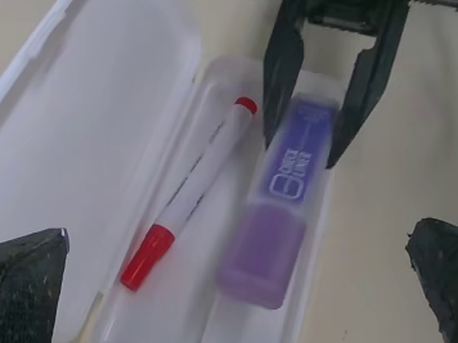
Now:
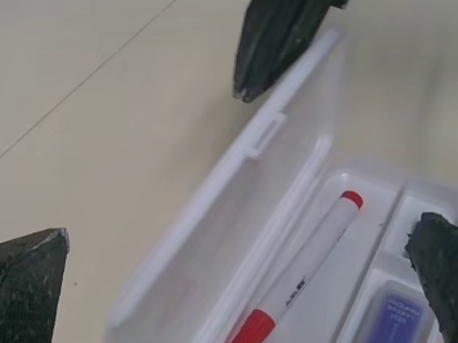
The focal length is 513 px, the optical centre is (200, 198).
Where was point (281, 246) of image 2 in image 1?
[171, 158]
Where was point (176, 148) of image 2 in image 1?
hidden
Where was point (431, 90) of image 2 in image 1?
out of view
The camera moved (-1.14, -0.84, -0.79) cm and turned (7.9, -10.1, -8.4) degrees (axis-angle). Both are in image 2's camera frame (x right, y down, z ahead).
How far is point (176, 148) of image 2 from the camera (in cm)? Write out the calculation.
In image 1: hidden, so can't triangulate
Estimated depth ≈ 35.2 cm
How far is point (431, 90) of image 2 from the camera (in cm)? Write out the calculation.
In image 1: out of view, so can't triangulate
Estimated depth ≈ 36.4 cm
